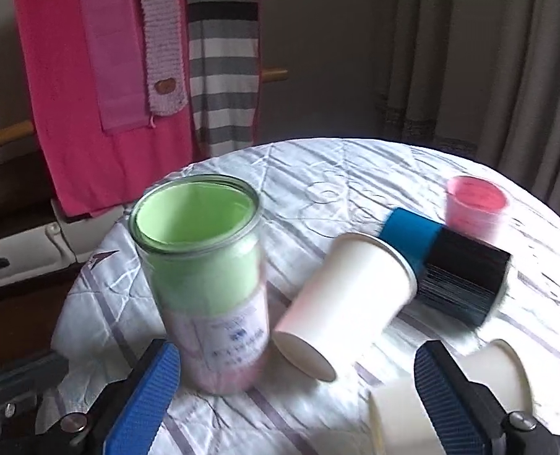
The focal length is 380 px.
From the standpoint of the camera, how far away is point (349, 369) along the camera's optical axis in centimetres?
25.2

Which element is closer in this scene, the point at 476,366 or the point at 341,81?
the point at 476,366

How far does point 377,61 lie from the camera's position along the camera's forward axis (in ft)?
4.29

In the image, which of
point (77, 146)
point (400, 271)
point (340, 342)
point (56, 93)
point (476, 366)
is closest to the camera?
point (476, 366)

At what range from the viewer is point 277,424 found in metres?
0.22

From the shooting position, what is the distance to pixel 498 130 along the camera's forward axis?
849 millimetres

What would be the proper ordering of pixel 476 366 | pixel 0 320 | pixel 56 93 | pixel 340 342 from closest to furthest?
pixel 476 366, pixel 340 342, pixel 56 93, pixel 0 320

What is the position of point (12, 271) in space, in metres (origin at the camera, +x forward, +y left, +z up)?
(1.128, 0.967, -0.144)

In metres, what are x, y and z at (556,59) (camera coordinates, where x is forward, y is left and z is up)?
(0.608, -0.591, 0.376)

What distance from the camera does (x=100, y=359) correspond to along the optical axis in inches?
10.15

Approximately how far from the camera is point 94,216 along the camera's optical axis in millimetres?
1133

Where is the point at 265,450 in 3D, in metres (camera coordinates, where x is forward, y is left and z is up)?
(0.207, 0.010, -0.137)

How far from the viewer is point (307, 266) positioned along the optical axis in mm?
333

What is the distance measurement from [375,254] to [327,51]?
128.0 centimetres

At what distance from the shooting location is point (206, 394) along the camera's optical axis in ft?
0.79

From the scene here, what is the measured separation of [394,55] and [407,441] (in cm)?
125.3

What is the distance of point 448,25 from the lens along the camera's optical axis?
0.93 metres

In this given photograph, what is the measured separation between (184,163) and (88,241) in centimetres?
43.1

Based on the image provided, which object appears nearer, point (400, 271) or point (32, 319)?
point (400, 271)

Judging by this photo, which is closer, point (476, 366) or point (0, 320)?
point (476, 366)

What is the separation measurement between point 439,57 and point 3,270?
1.62m

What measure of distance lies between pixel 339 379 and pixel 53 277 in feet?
4.28

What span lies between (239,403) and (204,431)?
0.03 m
